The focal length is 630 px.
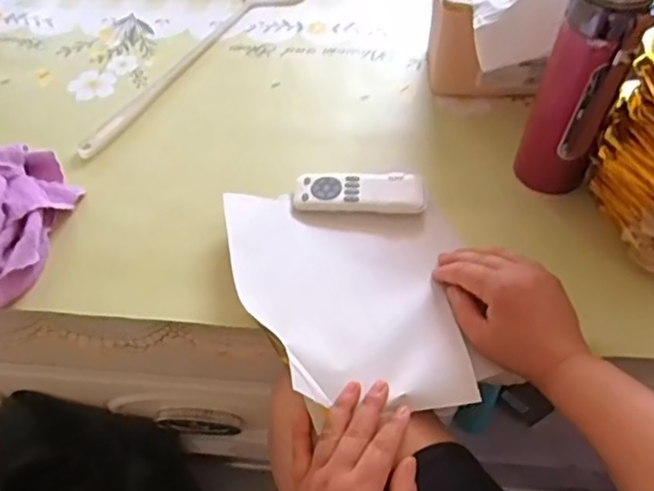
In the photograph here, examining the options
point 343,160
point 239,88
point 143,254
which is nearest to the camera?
point 143,254

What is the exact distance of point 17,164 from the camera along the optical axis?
2.132 feet

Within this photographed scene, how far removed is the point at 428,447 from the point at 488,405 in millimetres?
395

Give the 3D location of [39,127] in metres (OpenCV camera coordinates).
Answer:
(-0.323, -0.129, 0.718)

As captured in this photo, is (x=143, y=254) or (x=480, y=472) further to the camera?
(x=143, y=254)

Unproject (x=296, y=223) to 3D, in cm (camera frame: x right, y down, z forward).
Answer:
(-3.0, -1.8, 60.5)

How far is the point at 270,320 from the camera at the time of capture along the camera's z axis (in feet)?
1.729

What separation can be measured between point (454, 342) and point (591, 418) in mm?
123

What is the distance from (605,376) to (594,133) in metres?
0.226

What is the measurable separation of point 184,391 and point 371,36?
1.623 ft

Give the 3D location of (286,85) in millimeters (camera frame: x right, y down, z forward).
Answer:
(-49, -179, 760)

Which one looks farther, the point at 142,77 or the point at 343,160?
the point at 142,77

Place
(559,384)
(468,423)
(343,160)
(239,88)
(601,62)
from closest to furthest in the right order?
1. (559,384)
2. (601,62)
3. (343,160)
4. (239,88)
5. (468,423)

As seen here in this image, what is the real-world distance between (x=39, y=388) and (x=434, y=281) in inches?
20.26

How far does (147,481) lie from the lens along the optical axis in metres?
0.780

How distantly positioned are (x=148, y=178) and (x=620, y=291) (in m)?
0.474

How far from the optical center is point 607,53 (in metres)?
0.529

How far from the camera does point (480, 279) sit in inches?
20.50

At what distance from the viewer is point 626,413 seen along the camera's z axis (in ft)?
1.427

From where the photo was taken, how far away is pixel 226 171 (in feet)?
2.252

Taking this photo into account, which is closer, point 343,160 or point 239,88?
point 343,160

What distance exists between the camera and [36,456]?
2.554ft

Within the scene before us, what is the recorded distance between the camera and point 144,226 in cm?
63.7
